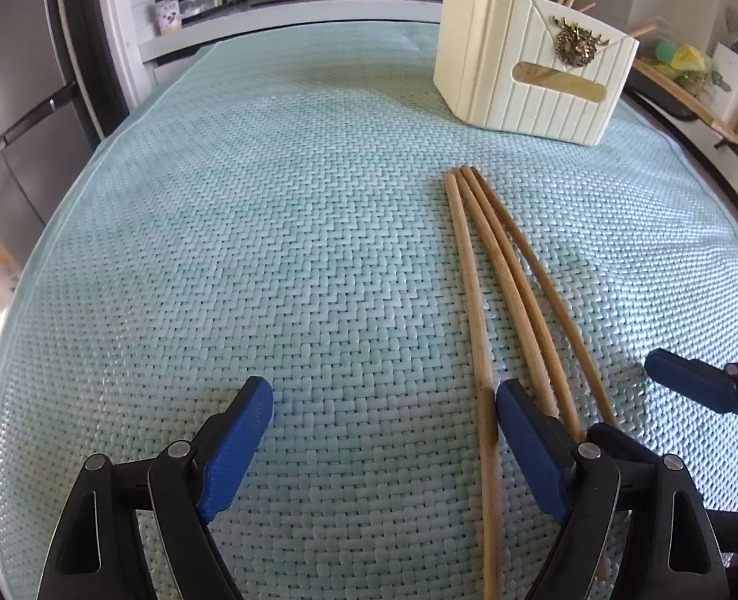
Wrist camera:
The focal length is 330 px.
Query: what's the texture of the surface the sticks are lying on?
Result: a woven, basket-like weave
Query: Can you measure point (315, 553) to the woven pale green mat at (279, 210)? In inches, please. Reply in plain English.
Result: Between point (315, 553) and the woven pale green mat at (279, 210), the distance is 6.4 inches.
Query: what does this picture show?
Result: a gripper with blue pads reaches over a pale green woven surface where several thin wooden sticks lie near a cream container.
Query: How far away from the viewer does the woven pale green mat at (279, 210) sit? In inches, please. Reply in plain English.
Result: From where the picture was taken, the woven pale green mat at (279, 210) is about 6.7 inches away.
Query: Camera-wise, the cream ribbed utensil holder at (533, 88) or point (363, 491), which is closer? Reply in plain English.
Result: Depth-wise, of the cream ribbed utensil holder at (533, 88) and point (363, 491), the nearer is point (363, 491).
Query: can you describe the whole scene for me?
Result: a table-like surface is covered in a pale blue-green woven material, with a few long wooden sticks lying on it toward the right. a cream box with vertical grooves and a dark metallic ornament stands behind them, and black gripper fingers with blue pads reach in from the bottom. cluttered shelves or counters can be seen around the edges of the room.
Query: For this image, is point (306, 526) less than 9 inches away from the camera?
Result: yes
